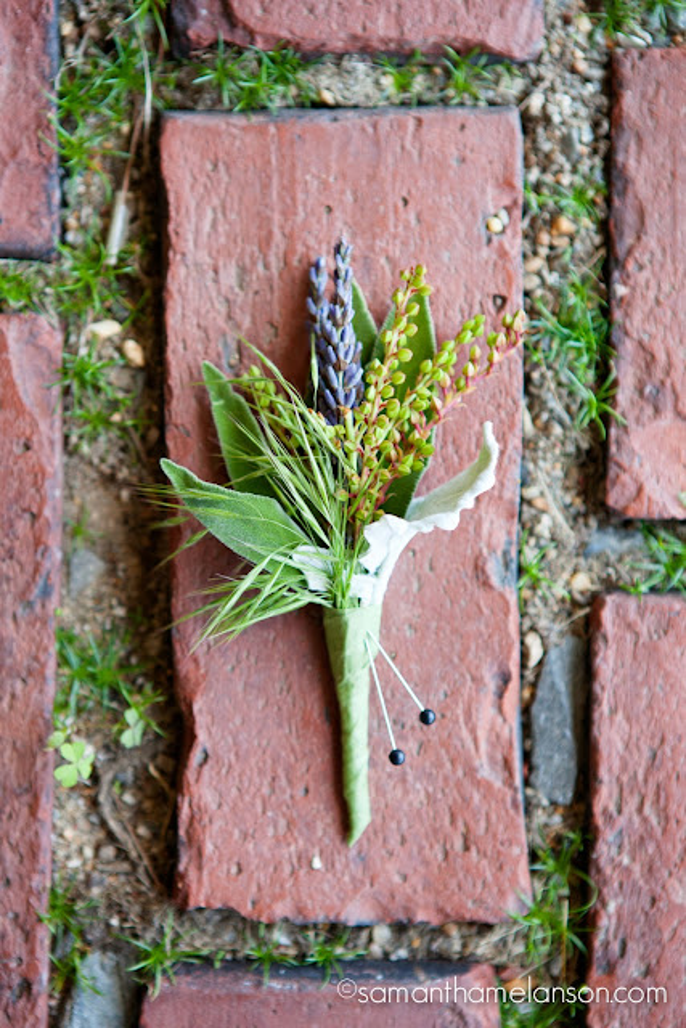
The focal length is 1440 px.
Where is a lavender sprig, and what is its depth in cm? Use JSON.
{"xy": [334, 339], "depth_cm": 34.6}
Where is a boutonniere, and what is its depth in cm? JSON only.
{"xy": [341, 482], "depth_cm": 34.4}
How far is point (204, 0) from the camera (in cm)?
37.2
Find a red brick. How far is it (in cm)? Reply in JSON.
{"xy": [432, 585], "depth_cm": 37.1}
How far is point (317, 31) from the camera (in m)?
0.37
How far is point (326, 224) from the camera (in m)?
0.37
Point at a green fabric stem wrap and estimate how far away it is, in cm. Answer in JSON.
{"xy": [354, 702], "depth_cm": 36.1}
